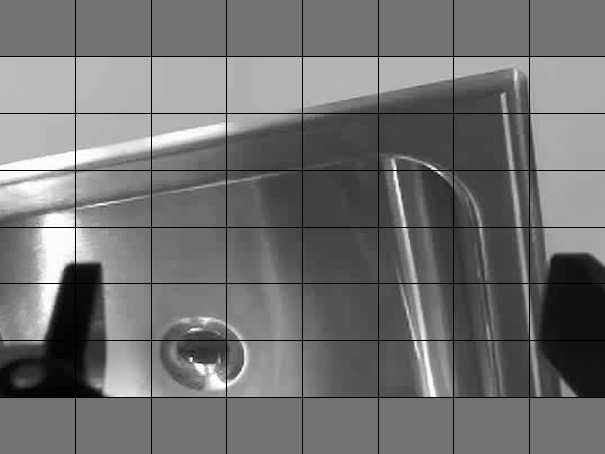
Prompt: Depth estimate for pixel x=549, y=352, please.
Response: Around 171 millimetres.

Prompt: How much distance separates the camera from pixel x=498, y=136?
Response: Close to 466 millimetres.

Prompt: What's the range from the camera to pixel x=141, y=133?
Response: About 494 millimetres.

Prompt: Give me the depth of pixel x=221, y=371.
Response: It's about 654 millimetres away.

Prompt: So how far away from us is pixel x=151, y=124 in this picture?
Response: I'd estimate 493 millimetres.

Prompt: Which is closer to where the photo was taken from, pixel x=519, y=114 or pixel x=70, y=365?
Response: pixel x=70, y=365

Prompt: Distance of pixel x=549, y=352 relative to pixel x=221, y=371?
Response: Approximately 504 millimetres.

